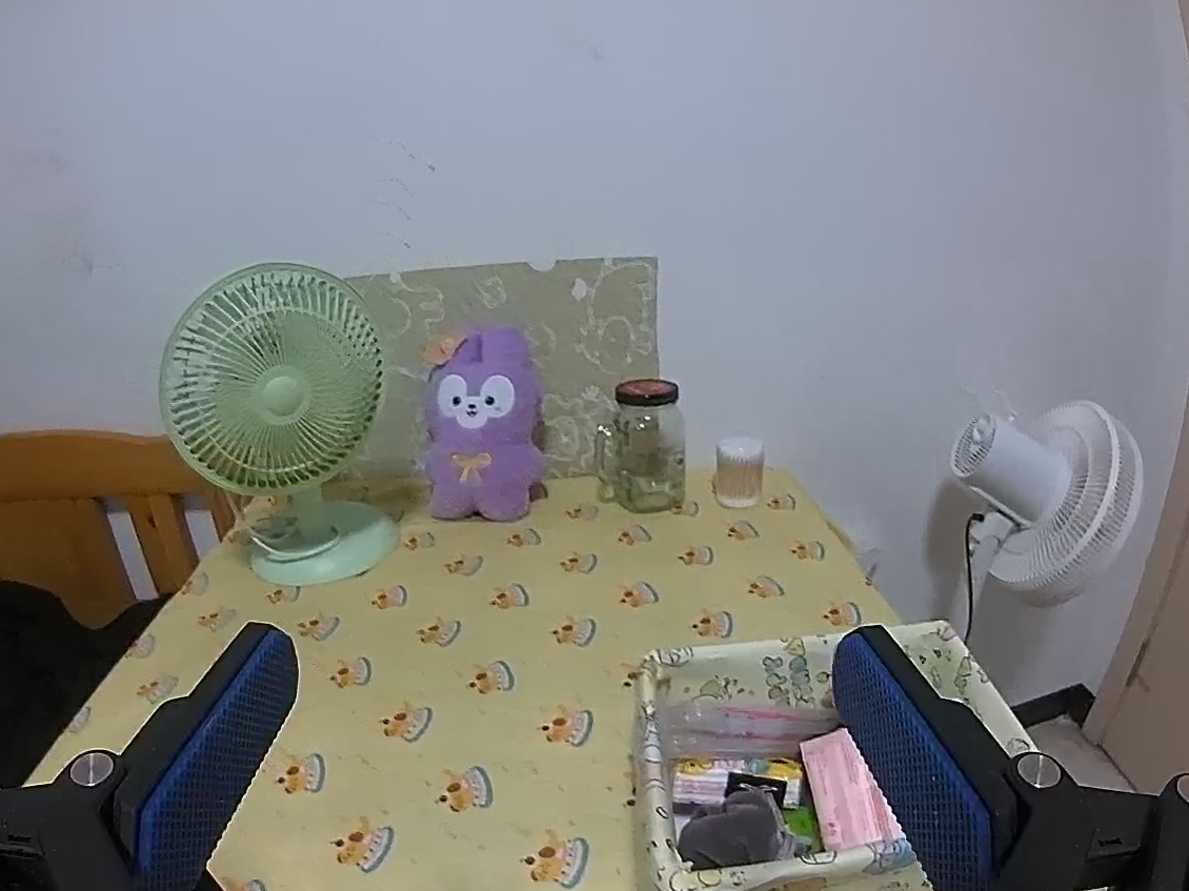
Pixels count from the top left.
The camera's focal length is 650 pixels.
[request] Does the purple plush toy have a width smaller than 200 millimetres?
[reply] Yes.
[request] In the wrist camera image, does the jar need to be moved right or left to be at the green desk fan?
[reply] Left.
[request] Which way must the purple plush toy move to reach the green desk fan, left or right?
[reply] Left.
